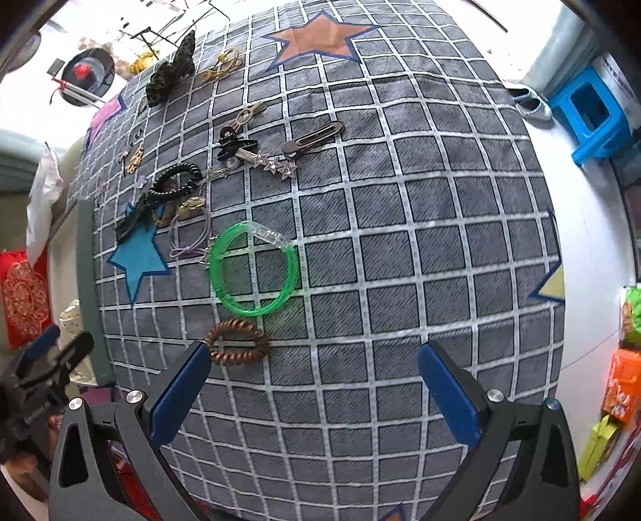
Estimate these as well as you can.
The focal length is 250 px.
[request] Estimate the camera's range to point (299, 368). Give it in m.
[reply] Approximately 0.188 m.
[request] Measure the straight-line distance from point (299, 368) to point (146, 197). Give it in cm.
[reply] About 24.4 cm.
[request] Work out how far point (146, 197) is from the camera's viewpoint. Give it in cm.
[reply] 22.4 cm or so.
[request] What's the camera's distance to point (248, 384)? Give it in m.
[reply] Approximately 0.198 m.
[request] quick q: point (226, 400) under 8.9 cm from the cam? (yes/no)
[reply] No
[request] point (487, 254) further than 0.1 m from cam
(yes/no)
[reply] Yes
